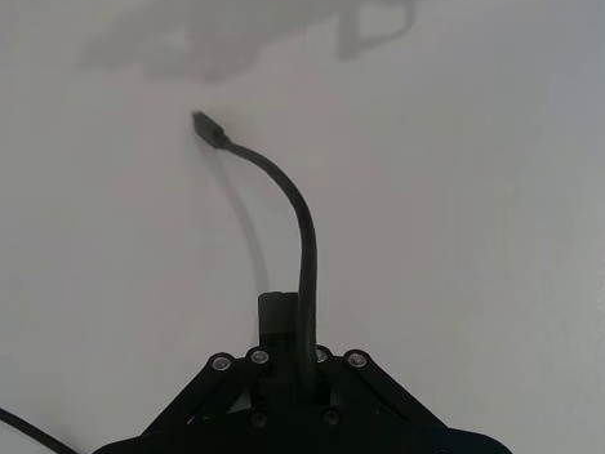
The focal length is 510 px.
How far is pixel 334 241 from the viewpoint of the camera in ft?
0.82

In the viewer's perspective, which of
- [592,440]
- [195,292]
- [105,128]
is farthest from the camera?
[105,128]

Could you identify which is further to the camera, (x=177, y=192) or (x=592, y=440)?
(x=177, y=192)

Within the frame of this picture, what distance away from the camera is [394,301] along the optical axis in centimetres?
23.4

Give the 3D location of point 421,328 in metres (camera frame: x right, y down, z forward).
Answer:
(0.052, 0.045, 0.227)

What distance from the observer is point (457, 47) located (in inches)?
11.97

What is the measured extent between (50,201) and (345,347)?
0.18m

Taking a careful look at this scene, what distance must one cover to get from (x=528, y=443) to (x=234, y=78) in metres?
0.24

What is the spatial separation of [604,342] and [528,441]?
0.05 meters

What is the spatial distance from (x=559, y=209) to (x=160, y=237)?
0.20 metres

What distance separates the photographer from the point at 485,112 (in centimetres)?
28.0

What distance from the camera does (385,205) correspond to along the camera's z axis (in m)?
0.26

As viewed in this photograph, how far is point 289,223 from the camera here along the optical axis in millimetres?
257

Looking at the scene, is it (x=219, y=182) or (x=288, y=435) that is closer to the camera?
(x=288, y=435)

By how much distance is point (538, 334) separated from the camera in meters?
0.22

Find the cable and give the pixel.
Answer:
(301, 217)

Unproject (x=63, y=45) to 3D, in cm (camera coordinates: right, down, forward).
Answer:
(-16.5, -12.6, 34.4)

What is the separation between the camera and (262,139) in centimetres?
28.5
